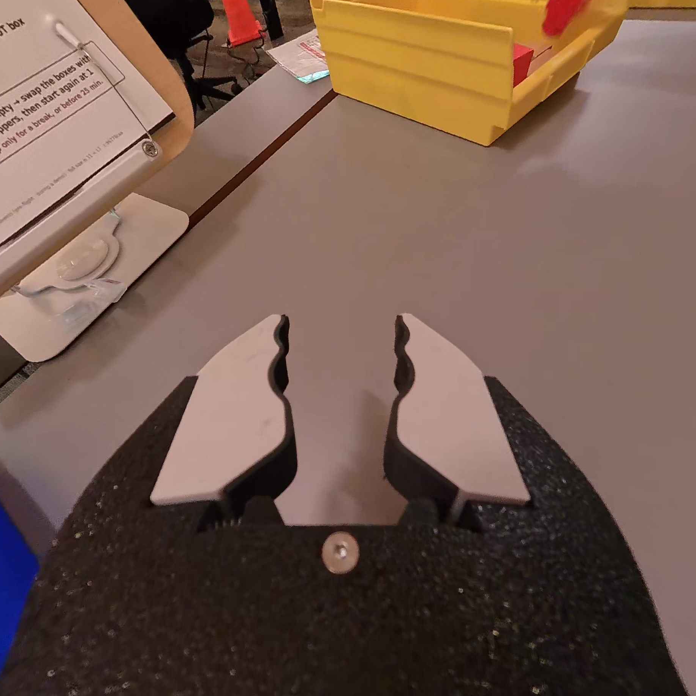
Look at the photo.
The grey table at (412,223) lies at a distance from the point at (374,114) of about 9 inches.
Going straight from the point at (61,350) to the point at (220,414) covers 13 inches.
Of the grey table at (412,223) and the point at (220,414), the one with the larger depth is the grey table at (412,223).
